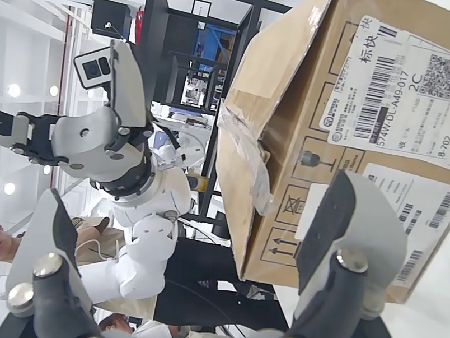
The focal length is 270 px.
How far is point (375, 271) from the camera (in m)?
0.076
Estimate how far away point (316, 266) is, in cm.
8.2
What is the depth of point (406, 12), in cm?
17.0
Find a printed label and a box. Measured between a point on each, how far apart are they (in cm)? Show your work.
Printed label: pixel (407, 97), depth ~ 18.7 cm
Box: pixel (373, 80), depth ~ 18.4 cm
Gap in the image plane ~ 3.0 cm
Depth gap = 18.7 - 18.4 = 0.3 cm
Total distance = sqrt(gap in the image plane**2 + depth gap**2) = sqrt(3.0**2 + 0.3**2) = 3.0 cm
